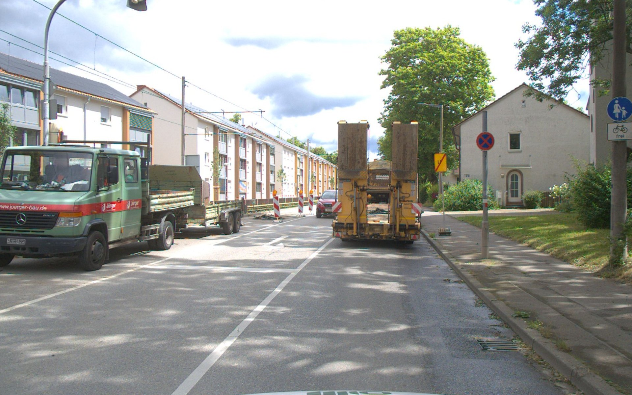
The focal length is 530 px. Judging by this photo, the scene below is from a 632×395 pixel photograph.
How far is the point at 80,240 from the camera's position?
981 centimetres

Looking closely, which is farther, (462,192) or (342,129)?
(462,192)

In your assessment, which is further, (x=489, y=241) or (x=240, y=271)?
(x=489, y=241)

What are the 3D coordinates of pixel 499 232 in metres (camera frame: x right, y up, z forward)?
(6.13, -1.25, 18.24)

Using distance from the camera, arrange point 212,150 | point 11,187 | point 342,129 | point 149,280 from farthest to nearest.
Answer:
point 212,150 → point 342,129 → point 11,187 → point 149,280

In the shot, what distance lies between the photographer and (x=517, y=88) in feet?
129

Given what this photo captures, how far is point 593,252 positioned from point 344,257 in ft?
17.8

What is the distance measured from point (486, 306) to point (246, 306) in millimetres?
3417

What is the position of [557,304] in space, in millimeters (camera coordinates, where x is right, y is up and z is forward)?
(3083, -1370, 6939)

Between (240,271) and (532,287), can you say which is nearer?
(532,287)

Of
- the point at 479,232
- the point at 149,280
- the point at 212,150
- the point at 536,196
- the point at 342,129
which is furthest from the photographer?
the point at 212,150

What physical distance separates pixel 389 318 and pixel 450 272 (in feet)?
14.6

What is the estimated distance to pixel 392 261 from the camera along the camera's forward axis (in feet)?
41.0

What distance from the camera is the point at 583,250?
11420 mm

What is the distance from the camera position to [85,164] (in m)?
12.5

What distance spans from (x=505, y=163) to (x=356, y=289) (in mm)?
33670

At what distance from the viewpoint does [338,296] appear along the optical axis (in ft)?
26.8

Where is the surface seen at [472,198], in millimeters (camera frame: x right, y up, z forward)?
(10883, -273, 38118)

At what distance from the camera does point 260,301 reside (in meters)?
7.71

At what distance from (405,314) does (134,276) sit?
5.34 m

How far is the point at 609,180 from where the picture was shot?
14406 mm

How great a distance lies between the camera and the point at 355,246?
15490 millimetres

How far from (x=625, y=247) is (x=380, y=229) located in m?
6.23
